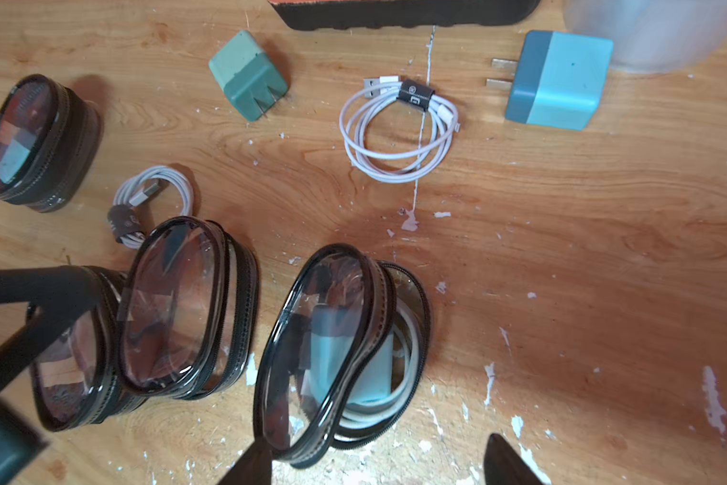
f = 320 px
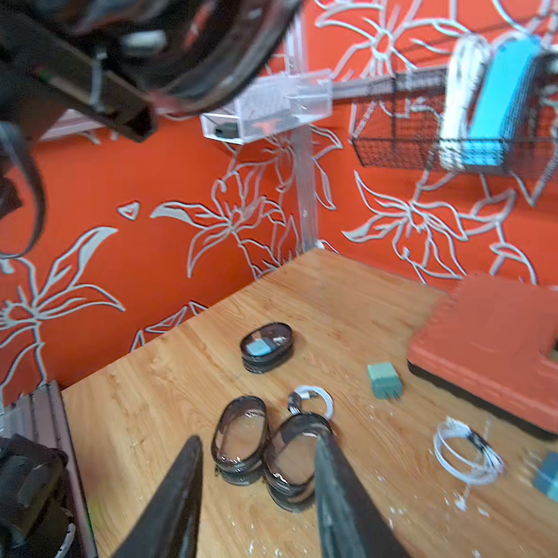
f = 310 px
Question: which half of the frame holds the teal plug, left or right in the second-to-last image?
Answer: Left.

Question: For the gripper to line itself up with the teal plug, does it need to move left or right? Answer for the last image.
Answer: Right.

